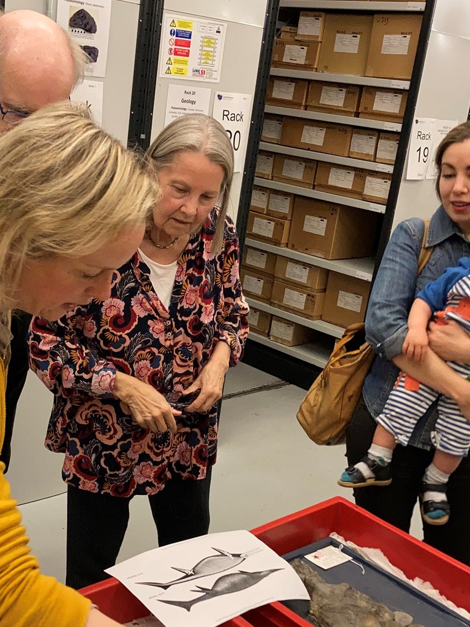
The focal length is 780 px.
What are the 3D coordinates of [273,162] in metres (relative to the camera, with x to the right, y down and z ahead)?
(0.24, -0.94, 4.95)

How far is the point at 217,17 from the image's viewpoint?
3290 millimetres

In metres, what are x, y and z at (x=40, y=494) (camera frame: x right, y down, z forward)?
(-0.81, 0.75, 3.17)

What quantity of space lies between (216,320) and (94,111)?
1.30m

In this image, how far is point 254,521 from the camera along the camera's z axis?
3193 mm

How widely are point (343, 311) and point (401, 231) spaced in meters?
2.78

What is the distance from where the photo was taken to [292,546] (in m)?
1.65

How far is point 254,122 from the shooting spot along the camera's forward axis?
367cm

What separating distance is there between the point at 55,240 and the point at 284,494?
2.79 meters

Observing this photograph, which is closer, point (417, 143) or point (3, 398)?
point (3, 398)

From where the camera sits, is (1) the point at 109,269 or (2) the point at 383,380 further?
(2) the point at 383,380

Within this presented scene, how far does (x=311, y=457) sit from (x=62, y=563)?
157 cm

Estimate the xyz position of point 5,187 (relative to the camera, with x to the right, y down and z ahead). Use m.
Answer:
(-0.26, -0.14, 0.88)

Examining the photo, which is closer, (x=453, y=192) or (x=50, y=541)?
(x=453, y=192)

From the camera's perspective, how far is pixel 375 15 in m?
4.40

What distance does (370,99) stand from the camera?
14.5 feet

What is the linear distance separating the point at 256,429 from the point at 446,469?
229cm

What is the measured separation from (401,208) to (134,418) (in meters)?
2.94

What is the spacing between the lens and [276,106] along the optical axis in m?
4.85

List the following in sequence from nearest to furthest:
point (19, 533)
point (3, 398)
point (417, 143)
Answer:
point (19, 533) → point (3, 398) → point (417, 143)

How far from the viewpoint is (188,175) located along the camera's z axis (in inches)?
69.7

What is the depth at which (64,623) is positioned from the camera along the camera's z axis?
0.86m

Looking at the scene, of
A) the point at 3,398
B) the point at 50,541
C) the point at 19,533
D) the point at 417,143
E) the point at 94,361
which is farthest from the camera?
the point at 417,143
